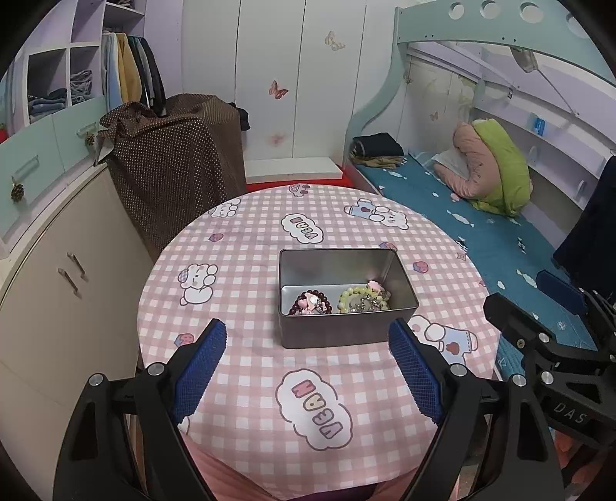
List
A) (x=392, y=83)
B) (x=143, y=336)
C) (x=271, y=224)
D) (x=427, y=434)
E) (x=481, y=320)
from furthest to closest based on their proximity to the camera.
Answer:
(x=392, y=83) → (x=271, y=224) → (x=481, y=320) → (x=143, y=336) → (x=427, y=434)

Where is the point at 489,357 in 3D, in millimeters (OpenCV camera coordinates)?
(252, 139, 240)

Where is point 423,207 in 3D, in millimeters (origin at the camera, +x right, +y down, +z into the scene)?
(587, -261, 1114)

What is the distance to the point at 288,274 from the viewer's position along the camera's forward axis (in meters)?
0.31

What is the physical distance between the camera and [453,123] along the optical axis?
154.7cm

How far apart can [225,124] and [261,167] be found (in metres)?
0.61

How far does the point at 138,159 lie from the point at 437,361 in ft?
3.43

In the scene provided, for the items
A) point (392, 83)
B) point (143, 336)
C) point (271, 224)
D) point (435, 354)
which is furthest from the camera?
point (392, 83)

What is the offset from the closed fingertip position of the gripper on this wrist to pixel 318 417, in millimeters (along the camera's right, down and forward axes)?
(9, 126, 71)

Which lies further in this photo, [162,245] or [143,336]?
[162,245]

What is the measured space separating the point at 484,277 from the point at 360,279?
29.81 inches

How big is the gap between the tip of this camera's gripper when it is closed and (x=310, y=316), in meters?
0.09

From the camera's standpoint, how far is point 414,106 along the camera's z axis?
4.720 feet

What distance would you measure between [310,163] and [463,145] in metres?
1.08

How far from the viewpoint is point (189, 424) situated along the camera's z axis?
0.18m

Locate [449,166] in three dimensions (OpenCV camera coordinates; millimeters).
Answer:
(955, -630, 1343)

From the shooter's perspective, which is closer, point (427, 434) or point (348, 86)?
point (427, 434)

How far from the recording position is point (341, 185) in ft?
4.77

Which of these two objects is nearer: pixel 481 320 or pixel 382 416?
pixel 382 416

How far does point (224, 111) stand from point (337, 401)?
3.819ft

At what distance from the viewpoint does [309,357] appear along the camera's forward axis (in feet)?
0.83

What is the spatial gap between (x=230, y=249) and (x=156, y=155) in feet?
2.22

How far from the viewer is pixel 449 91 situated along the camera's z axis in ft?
4.39

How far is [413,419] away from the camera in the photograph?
0.20 m

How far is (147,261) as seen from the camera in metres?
1.00

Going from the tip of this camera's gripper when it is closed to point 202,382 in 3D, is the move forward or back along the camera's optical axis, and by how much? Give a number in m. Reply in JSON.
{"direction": "back", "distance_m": 0.048}

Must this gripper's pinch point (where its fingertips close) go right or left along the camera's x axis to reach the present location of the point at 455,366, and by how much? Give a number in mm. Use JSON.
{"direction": "right", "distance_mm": 55}
